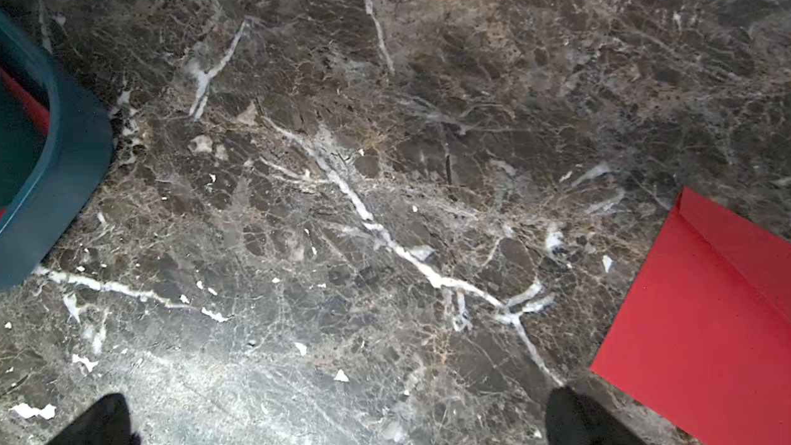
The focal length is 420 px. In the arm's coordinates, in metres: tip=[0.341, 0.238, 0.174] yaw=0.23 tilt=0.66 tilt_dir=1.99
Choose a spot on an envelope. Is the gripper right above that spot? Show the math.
Envelope: at (783, 364)
Where the gripper would land: (380, 311)
Offset right in the image ≈ 0.212 m
Offset up in the image ≈ -0.020 m
Image right, in the arm's axes = (cos(yaw), sin(yaw)) = (cos(0.23), sin(0.23)) = (0.974, 0.228)
Image up, in the arm's axes = (-sin(yaw), cos(yaw)) = (-0.228, 0.974)
Move = offset right × image right + offset up × image up = 0.212 × (0.974, 0.228) + (-0.020) × (-0.228, 0.974) = (0.211, 0.029) m
Target = tip + move = (0.341, 0.238) + (0.211, 0.029) = (0.552, 0.267) m
Length of the move = √(0.211² + 0.029²) = 0.213 m
Lined up (within 0.02 m)? 0.213 ≥ 0.02, so no
